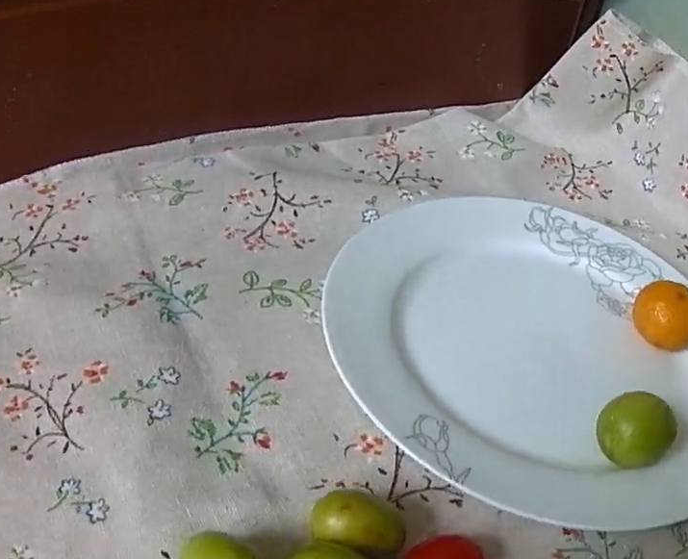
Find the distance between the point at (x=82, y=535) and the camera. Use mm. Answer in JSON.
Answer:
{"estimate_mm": 223}
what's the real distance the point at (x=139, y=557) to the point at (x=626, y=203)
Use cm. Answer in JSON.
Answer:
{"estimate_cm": 35.1}
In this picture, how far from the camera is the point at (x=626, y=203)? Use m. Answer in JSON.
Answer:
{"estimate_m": 0.427}
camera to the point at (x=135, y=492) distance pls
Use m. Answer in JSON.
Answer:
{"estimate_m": 0.237}
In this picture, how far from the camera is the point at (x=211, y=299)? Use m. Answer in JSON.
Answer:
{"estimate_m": 0.319}
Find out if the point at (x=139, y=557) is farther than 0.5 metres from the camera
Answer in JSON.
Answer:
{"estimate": false}
